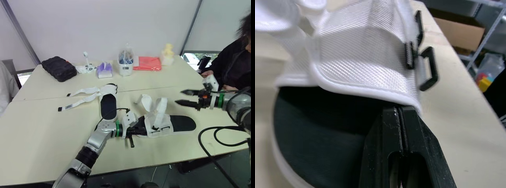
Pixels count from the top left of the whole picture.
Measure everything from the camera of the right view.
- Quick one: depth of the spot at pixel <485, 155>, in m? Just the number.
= 0.124
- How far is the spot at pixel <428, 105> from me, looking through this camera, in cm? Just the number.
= 15.5
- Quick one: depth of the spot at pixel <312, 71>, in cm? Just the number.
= 8.8
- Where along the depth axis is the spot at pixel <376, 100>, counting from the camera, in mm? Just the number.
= 94
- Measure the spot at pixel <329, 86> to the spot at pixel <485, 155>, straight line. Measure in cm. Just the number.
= 13.1
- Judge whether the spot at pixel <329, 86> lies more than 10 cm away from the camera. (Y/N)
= N
